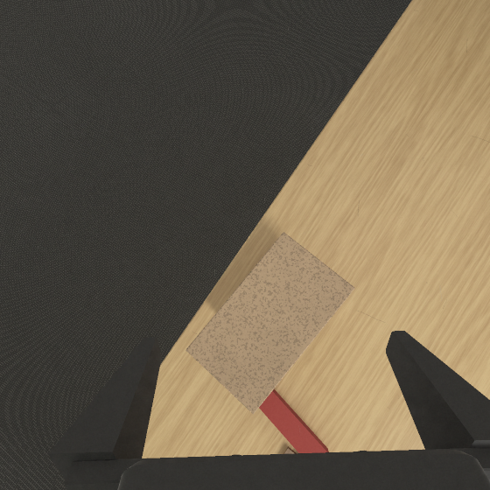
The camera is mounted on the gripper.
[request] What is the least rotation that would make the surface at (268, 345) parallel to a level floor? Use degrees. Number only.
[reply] 0
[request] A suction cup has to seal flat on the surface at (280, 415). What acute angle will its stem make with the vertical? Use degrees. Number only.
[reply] 0
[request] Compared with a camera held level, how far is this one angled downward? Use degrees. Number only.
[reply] 79
